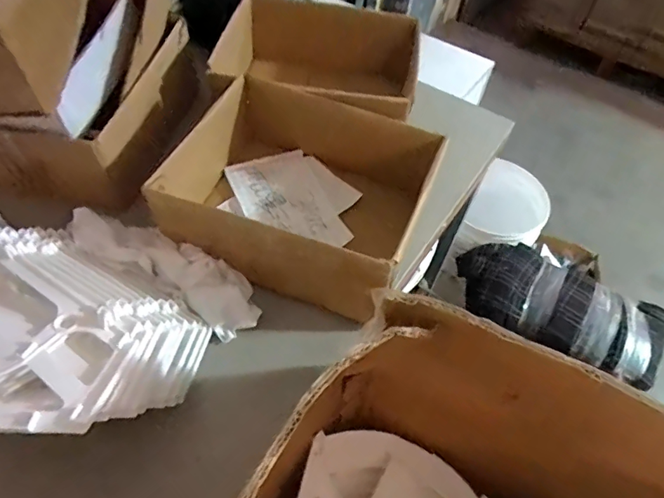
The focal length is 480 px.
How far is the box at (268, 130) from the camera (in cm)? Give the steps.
Edge pixels: (145, 184), (391, 283)
Physical span ~ 35.4 cm
Apparent span = sqrt((391 - 145)**2 + (283 - 184)**2) = 265 px
Depth = focal length * physical span / apparent span = 480 * 35.4 / 265 = 64.1 cm
